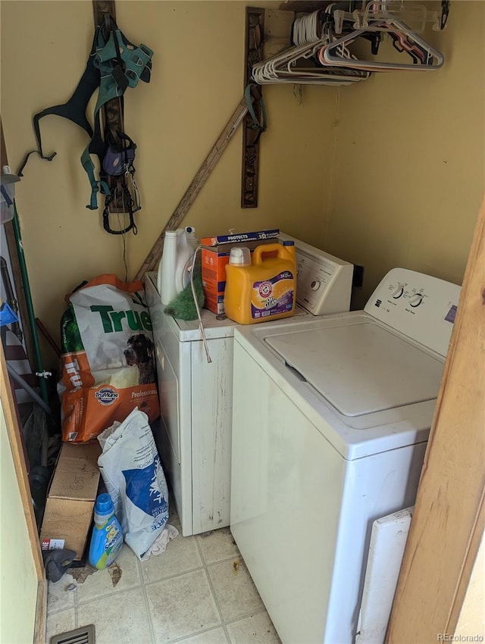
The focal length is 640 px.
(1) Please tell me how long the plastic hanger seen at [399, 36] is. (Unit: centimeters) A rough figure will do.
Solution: 38 centimeters.
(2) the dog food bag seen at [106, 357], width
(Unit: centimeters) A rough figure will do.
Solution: 36 centimeters.
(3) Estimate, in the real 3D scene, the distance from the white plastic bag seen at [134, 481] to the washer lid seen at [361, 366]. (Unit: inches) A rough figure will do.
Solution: 37 inches.
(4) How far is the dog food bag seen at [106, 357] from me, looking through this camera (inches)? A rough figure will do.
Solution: 99 inches.
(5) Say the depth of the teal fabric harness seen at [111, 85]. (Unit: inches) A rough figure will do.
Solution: 93 inches.
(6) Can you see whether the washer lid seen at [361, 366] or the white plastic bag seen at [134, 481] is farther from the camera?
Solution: The white plastic bag.
